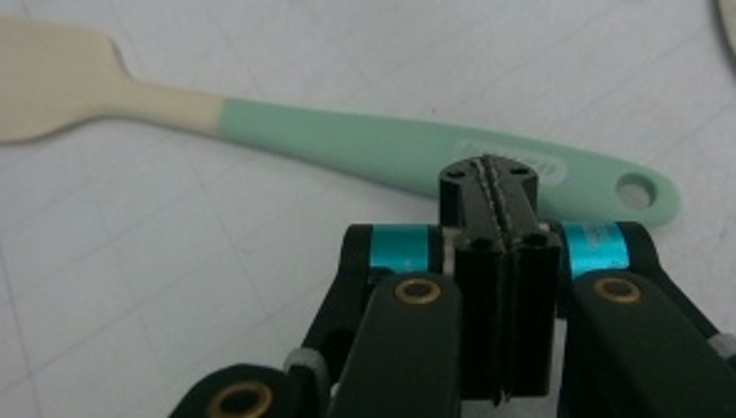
What is the distance between the camera and the surface at (88, 255) (centimeters)? Number only. 13.3
Guess how far the surface at (476, 135) is from the lens. Answer in centimeters. Number only. 12.1
Determine whether the surface at (41, 172) is positioned at a distance of less than 20 centimeters from the camera. Answer yes or no. Yes
How far does the camera sit from the surface at (150, 165) (centimeters)? Number only. 14.1
